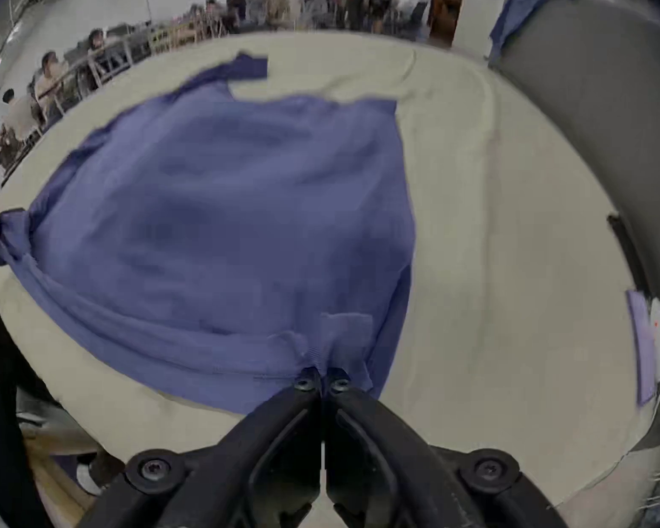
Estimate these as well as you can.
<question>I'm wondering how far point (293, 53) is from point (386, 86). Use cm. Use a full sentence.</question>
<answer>From point (386, 86) to point (293, 53) it is 34.2 centimeters.</answer>
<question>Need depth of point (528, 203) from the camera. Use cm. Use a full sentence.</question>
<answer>Along the camera's viewing axis, point (528, 203) is 22.5 centimeters out.</answer>
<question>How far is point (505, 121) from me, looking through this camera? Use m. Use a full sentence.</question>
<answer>Along the camera's viewing axis, point (505, 121) is 0.335 meters out.</answer>
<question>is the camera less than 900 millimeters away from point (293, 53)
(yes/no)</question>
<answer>yes</answer>
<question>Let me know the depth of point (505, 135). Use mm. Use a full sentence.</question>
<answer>Looking through the camera, point (505, 135) is about 299 millimeters away.</answer>
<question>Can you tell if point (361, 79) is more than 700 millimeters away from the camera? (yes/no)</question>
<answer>no</answer>
